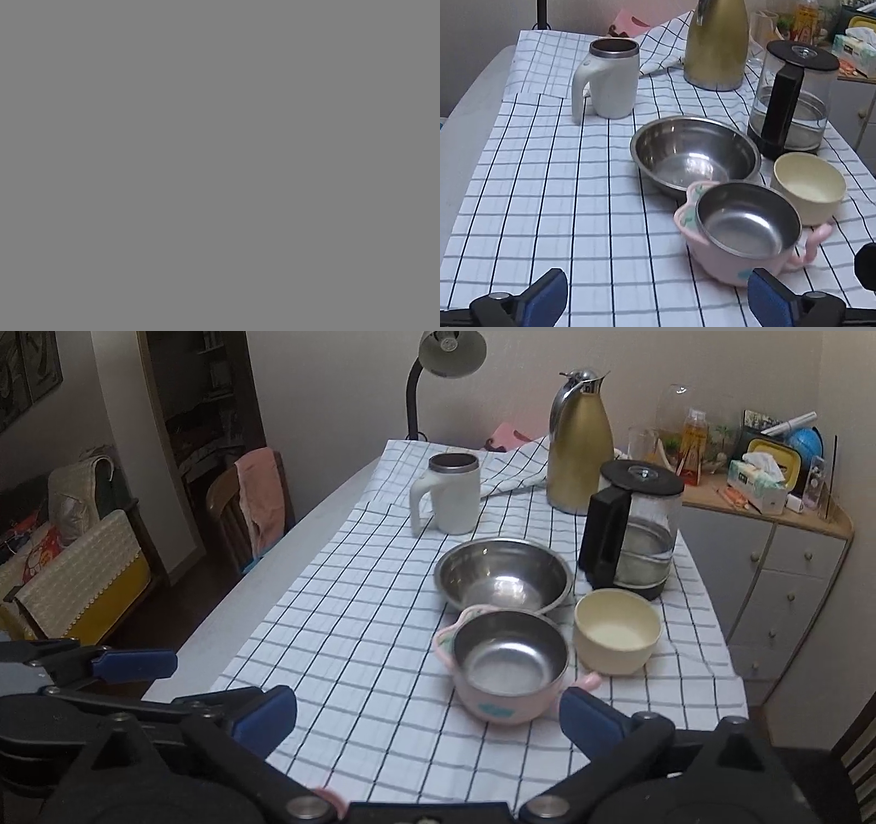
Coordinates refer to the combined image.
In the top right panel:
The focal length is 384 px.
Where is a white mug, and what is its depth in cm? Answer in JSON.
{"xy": [608, 78], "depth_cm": 64.6}
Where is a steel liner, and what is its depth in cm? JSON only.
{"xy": [743, 230], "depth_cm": 46.1}
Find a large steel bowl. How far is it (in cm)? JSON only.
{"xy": [695, 154], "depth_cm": 60.5}
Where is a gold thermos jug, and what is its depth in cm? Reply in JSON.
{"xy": [716, 31], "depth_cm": 75.4}
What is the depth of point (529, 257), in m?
0.444
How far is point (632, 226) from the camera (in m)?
0.498
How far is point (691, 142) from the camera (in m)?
0.608
